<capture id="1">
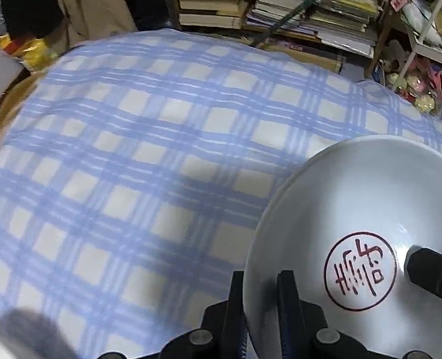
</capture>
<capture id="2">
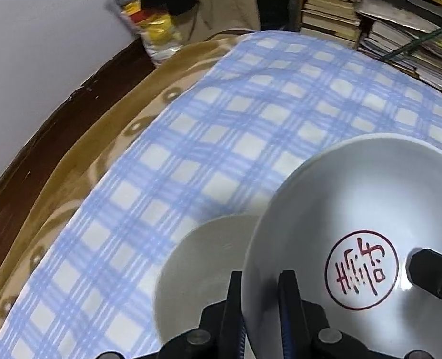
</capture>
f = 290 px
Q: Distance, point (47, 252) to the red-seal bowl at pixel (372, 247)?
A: 332 millimeters
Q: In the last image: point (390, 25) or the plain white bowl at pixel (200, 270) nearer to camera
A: The plain white bowl at pixel (200, 270)
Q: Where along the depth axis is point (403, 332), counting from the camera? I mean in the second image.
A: 115 millimeters
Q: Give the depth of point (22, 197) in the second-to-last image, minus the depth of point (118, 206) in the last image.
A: -66 millimeters
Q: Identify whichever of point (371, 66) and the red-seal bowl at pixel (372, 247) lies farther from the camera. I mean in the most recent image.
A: Point (371, 66)
